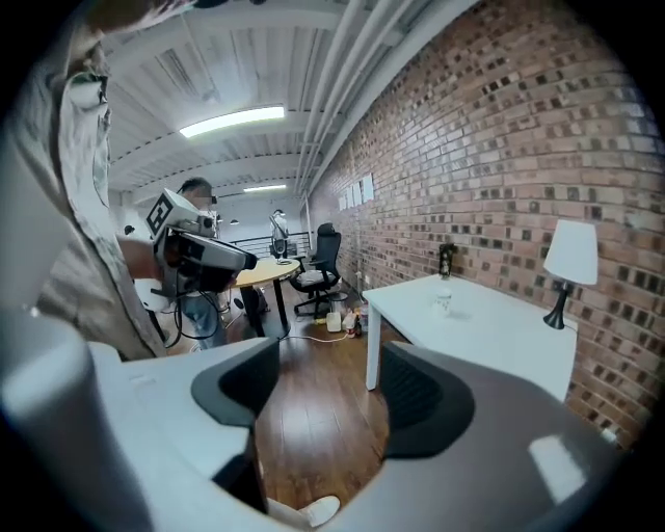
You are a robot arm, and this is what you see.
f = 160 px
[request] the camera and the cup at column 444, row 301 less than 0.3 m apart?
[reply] no
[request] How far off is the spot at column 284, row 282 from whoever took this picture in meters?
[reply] 3.48 m
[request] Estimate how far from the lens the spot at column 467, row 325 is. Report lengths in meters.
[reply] 0.42 m
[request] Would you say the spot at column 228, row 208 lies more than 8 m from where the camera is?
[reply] no
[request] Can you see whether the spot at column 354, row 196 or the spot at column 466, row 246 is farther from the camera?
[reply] the spot at column 354, row 196
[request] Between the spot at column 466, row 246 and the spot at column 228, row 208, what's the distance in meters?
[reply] 5.80 m
